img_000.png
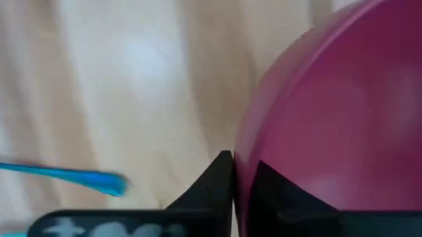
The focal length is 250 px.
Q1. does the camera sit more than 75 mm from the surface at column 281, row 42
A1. Yes

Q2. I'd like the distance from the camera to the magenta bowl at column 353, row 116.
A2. Approximately 129 mm

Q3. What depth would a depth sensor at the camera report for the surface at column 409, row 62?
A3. Approximately 118 mm

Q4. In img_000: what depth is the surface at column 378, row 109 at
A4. Approximately 129 mm

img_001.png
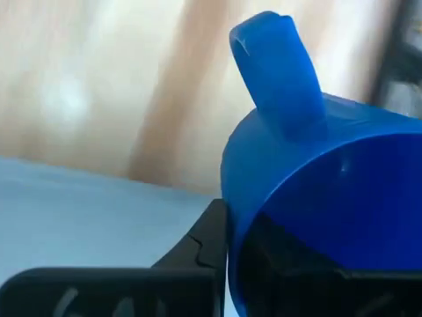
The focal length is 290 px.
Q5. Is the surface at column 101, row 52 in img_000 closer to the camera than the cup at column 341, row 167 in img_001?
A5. No

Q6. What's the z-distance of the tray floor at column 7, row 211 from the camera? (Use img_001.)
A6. Approximately 130 mm

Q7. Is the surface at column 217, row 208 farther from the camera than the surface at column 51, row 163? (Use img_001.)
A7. No

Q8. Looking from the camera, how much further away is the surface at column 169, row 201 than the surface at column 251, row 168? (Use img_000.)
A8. Approximately 134 mm

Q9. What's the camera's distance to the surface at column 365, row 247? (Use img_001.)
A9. Approximately 128 mm

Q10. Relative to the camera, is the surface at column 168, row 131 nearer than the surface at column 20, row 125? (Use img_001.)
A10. No

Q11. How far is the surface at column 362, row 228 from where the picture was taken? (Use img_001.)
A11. Approximately 132 mm

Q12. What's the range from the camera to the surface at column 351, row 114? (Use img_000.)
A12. Approximately 129 mm

